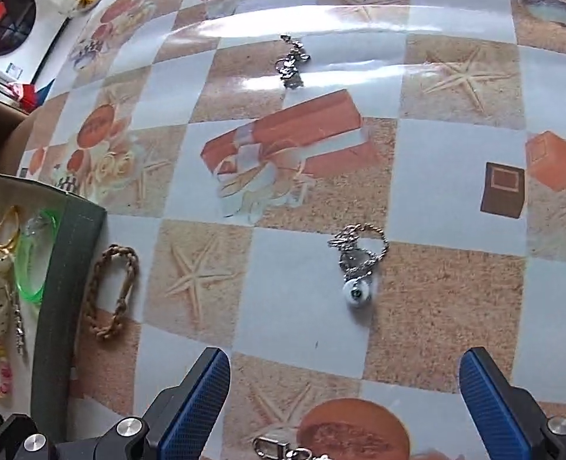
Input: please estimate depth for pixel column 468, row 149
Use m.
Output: It's 0.155 m away.
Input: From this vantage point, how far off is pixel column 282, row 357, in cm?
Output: Approximately 16.5 cm.
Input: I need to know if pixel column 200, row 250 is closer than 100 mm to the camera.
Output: nope
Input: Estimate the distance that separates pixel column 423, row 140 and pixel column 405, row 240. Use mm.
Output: Roughly 52 mm.
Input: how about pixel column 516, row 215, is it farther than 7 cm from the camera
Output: yep
